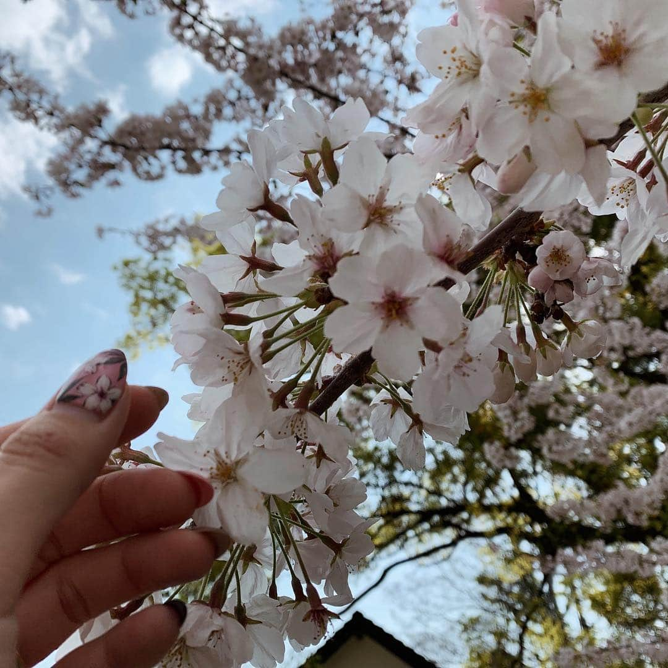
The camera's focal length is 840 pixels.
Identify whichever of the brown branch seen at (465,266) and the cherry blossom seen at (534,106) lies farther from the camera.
The farther one is the brown branch.
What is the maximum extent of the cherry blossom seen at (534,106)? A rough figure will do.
Estimated 36 millimetres.
